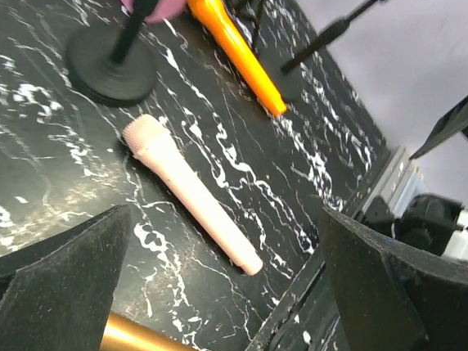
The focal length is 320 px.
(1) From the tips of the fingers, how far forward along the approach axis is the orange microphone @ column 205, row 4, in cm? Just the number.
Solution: 41.1
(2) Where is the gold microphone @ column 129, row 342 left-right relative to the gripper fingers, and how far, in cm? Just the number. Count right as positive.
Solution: -8.7
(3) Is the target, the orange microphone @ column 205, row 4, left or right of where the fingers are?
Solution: left
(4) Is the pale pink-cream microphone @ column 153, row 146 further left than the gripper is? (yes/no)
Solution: yes
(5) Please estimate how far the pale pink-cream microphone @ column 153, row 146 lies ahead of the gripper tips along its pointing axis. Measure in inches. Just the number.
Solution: 6.6
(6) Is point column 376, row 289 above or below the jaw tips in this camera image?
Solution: below
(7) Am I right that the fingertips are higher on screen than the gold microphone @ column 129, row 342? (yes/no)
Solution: yes
